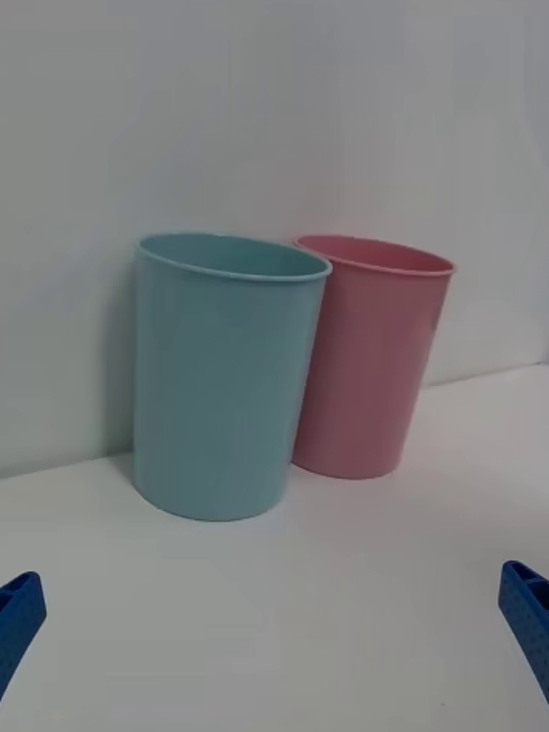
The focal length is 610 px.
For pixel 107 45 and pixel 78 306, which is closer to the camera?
pixel 107 45

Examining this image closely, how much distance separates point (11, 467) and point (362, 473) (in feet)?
1.141

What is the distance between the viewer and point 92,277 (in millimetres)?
545

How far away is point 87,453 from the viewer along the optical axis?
0.605 metres

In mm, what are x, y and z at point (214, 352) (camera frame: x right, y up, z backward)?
(-47, 10, -477)

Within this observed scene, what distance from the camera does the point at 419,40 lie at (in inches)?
26.24

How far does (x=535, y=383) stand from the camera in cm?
100.2

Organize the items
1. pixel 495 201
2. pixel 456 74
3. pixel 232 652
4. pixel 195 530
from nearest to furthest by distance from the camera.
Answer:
pixel 232 652
pixel 195 530
pixel 456 74
pixel 495 201

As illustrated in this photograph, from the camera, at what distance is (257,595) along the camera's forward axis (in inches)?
17.93

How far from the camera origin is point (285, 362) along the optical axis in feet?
1.649

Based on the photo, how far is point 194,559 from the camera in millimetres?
486

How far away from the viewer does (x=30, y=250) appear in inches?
19.96

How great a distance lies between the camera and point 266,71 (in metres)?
0.575

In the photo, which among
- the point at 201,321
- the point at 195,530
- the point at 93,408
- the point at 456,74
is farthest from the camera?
the point at 456,74

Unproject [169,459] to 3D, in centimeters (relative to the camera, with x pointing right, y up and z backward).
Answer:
(-9.1, -8.1, -52.2)

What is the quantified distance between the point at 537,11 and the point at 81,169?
0.594 meters

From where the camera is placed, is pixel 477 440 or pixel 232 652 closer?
pixel 232 652

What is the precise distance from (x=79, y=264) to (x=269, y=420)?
213mm

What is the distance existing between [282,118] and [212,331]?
0.838 ft

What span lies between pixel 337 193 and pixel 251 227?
0.115 metres

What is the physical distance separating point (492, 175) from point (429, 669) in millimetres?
646

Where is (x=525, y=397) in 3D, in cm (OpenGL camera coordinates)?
(39.0, -5.0, -94.1)

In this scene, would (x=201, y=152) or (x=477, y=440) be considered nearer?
(x=201, y=152)
